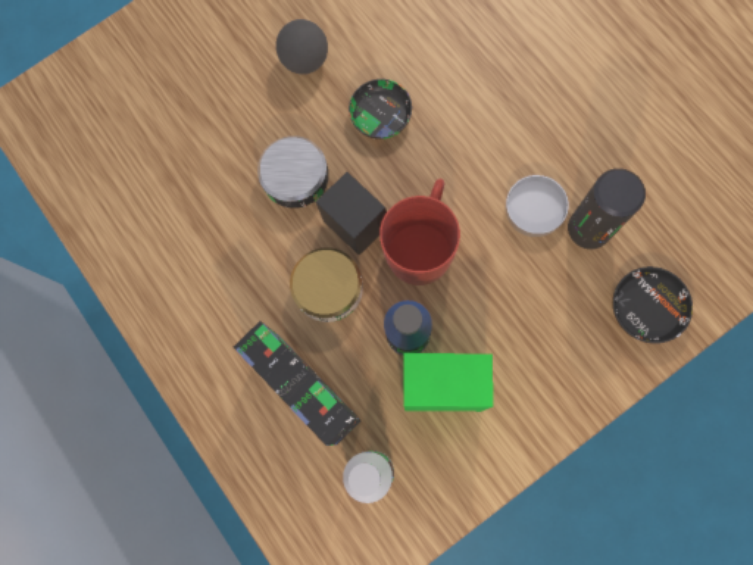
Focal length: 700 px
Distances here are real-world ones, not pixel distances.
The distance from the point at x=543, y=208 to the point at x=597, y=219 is 5 inches.
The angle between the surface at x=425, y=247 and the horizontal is 0 degrees.
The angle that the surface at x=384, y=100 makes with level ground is 0 degrees.
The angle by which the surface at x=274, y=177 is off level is 0 degrees.
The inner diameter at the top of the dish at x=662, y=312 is 3 inches.
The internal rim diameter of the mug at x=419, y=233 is 3 inches.
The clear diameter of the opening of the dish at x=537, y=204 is 3 inches.
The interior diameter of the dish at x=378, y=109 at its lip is 3 inches.
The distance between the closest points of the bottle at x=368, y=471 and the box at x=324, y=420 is 1 inch.
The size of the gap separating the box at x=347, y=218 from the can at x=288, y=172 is 1 inch.
